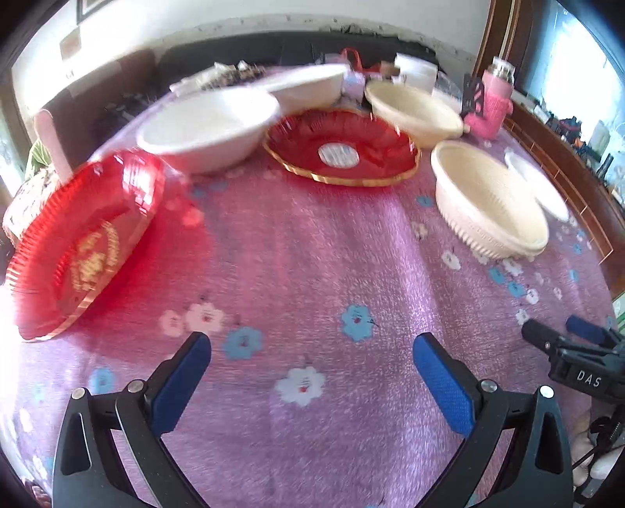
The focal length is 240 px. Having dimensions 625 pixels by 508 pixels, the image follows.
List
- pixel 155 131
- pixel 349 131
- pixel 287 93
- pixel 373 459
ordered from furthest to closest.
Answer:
pixel 349 131 → pixel 287 93 → pixel 155 131 → pixel 373 459

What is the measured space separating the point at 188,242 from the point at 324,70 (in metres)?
0.347

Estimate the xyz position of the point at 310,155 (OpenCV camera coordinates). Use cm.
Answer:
(-0.2, -11.6, 24.0)

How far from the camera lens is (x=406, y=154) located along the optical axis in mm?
225

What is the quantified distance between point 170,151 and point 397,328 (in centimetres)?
22.6

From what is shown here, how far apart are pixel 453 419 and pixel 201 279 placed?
16.4 cm

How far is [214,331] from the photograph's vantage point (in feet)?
0.446

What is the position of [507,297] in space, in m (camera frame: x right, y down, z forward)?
(0.177, 0.031, 0.162)

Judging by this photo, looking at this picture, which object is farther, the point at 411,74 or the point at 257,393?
the point at 411,74

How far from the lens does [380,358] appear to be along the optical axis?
134 mm

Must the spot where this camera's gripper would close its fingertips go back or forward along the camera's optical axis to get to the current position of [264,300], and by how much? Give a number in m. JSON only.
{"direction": "forward", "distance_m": 0.020}

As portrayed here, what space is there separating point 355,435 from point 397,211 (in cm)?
17.9

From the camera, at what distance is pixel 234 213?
18.9 centimetres

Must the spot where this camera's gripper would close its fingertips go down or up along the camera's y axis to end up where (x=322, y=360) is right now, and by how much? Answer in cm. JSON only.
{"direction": "down", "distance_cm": 2.2}

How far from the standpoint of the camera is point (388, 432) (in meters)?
0.108

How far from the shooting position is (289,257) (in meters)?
0.169

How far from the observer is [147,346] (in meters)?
0.124

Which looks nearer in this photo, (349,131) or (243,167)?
(243,167)

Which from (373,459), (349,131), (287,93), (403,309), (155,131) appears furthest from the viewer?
(349,131)

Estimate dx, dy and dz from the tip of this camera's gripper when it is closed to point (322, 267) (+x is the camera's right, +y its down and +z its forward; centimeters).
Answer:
(0.7, -3.2, 3.6)

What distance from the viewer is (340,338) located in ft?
0.459

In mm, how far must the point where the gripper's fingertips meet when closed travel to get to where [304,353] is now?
18

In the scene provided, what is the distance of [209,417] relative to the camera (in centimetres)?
10.6

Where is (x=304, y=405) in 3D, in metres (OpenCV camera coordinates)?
(-0.004, 0.079, 0.116)

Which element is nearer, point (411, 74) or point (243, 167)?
point (243, 167)

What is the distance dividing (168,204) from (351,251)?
0.564 feet

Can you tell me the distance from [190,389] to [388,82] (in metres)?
0.429
